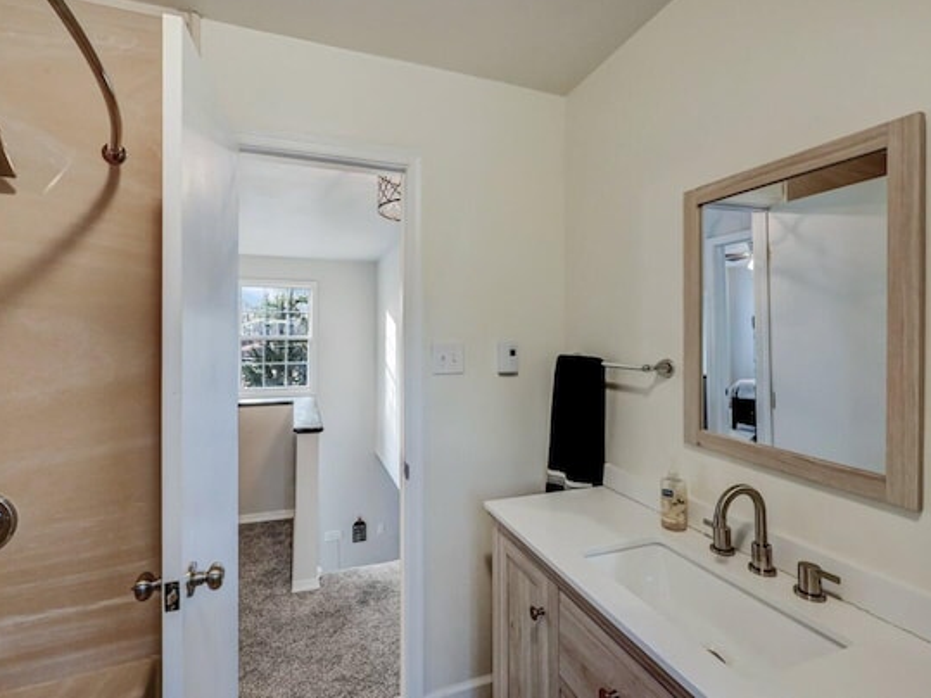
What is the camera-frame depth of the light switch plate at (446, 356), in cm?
166.9
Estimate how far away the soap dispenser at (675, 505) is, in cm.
126.9
